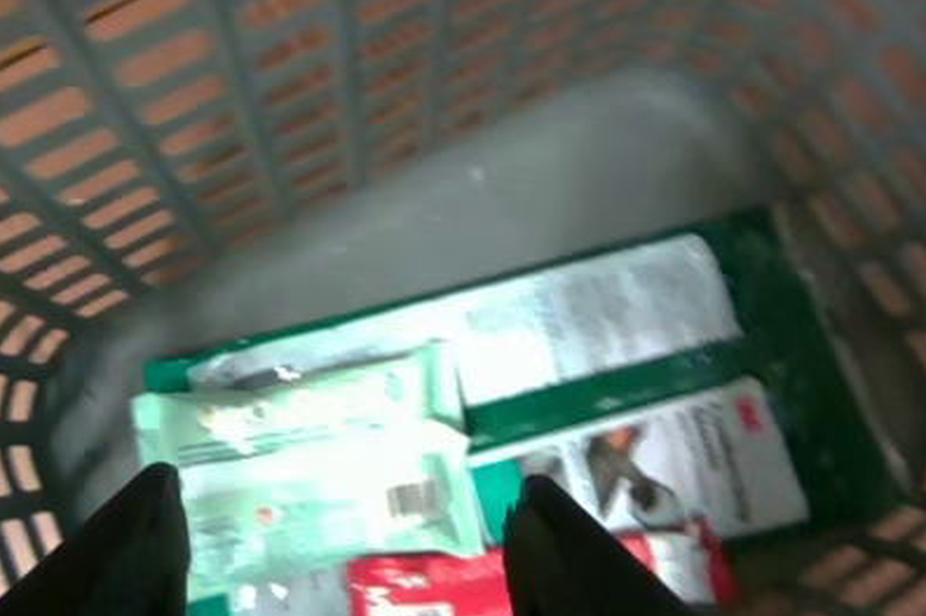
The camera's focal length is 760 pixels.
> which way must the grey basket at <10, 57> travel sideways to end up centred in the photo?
right
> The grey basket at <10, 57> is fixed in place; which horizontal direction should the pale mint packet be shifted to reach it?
left
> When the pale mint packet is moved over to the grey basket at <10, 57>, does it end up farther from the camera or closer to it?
closer
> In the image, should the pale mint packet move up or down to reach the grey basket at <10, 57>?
up
